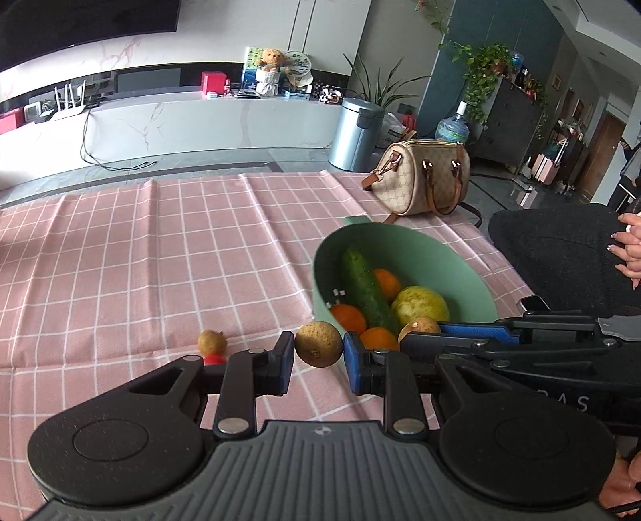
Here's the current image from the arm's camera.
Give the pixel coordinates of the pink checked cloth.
(x=119, y=261)
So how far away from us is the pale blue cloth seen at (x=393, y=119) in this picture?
There isn't a pale blue cloth in this view.
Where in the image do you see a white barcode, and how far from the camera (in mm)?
I don't see any white barcode in this image.
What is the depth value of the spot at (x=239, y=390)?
77 millimetres
